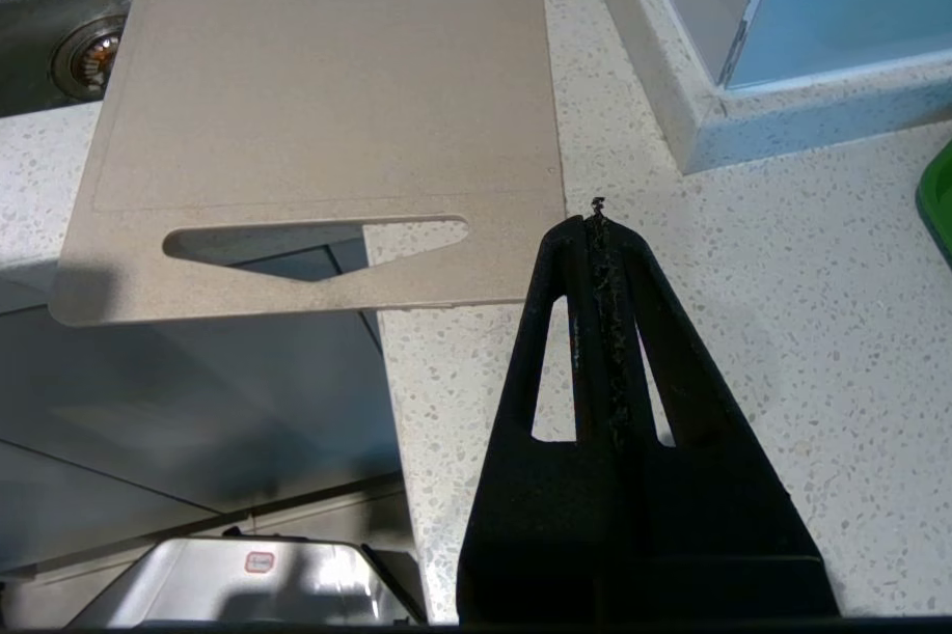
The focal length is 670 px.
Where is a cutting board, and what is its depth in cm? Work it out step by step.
Pixel: (330, 92)
Endpoints: (102, 107), (551, 83)
Apparent span = sqrt((551 - 102)^2 + (107 - 83)^2) = 450 px
Physical span ≈ 25.5 cm
Depth = focal length * physical span / apparent span = 670 * 25.5 / 450 = 38.0 cm
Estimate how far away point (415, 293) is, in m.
0.33
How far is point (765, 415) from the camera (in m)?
0.30
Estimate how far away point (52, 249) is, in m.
0.34
